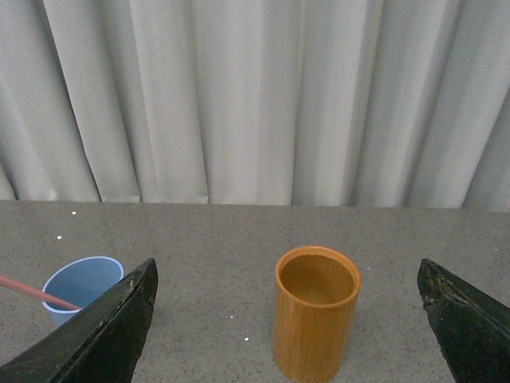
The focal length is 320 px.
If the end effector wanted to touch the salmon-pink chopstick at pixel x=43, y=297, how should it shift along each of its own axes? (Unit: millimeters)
205 mm left; 158 mm down; 128 mm forward
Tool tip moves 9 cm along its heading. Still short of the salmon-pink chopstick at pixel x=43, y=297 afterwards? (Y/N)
Y
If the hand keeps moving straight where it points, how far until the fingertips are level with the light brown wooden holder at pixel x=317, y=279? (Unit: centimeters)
17.8 cm
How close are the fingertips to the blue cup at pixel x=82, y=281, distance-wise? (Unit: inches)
12.6 in
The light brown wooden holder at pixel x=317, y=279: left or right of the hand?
right
